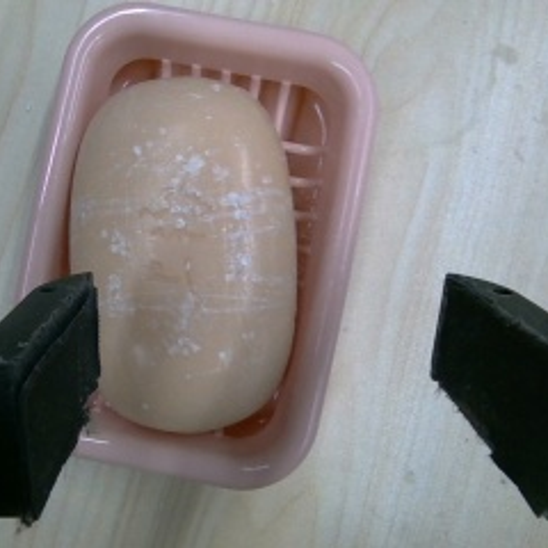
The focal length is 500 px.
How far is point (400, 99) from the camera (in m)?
0.160
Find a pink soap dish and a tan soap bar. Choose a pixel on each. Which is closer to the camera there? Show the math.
Pink soap dish: pixel (140, 42), depth ≈ 14.2 cm
Tan soap bar: pixel (181, 220), depth ≈ 11.6 cm
Comparison: 11.6 < 14.2
Closer: tan soap bar
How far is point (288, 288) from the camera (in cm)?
12.2
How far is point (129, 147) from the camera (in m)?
0.118
